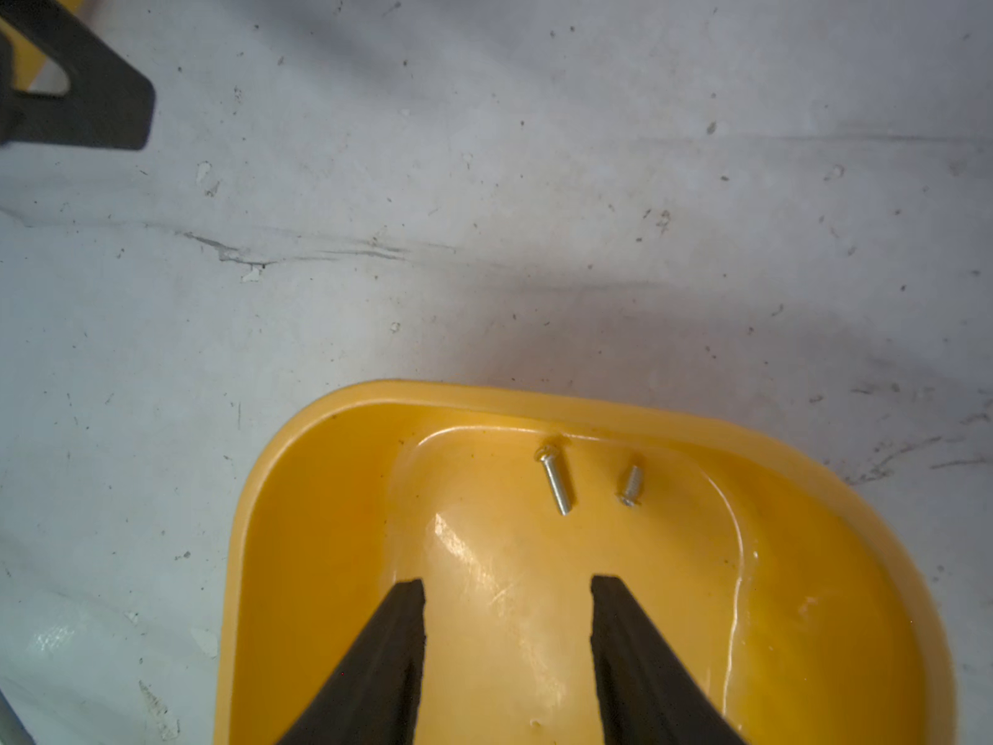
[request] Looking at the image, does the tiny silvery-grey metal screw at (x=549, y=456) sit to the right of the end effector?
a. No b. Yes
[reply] b
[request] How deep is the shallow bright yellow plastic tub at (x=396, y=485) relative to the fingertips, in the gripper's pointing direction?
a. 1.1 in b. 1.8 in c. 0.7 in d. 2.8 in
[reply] d
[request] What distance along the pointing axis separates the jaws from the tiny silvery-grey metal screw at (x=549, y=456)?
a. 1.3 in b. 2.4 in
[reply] b
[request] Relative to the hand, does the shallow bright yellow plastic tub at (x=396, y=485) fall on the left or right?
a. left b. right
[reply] a
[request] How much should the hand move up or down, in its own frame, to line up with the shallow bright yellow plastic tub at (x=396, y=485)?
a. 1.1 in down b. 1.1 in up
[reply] a
